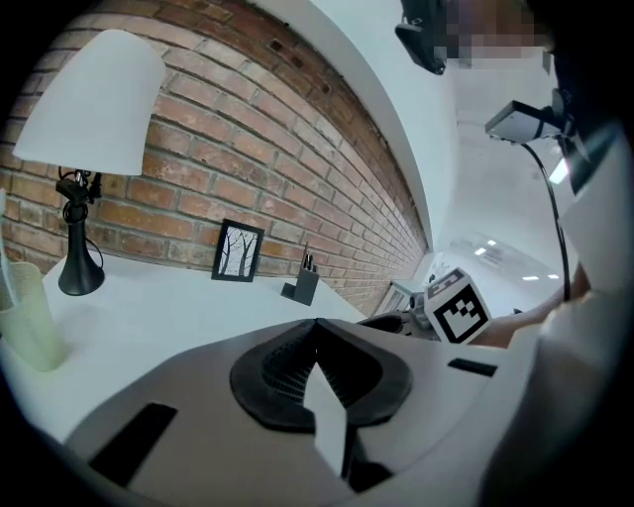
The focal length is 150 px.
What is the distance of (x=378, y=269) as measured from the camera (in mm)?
1114

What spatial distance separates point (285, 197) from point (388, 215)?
27.85 inches

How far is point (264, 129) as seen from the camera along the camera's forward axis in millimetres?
288

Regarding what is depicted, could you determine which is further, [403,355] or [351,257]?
[351,257]

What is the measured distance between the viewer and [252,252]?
0.38 m

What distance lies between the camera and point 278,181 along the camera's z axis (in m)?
0.37

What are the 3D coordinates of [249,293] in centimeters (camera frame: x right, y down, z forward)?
(-16.6, 10.4, 34.4)

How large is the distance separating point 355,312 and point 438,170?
1.21 meters

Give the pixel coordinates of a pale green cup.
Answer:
(26,318)

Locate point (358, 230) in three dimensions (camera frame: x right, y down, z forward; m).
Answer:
(0.202, -0.105, 0.703)

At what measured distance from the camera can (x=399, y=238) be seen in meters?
1.16

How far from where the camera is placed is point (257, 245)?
386 mm

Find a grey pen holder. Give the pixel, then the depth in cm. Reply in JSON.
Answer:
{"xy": [303, 284], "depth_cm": 39.9}

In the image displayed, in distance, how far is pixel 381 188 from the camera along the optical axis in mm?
698

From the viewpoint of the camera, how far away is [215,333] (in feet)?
0.65

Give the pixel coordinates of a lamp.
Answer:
[84,109]

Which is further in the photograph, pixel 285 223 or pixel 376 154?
pixel 376 154

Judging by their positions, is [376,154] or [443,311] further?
[376,154]

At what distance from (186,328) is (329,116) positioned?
24.44 inches

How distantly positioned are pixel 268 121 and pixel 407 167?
679mm
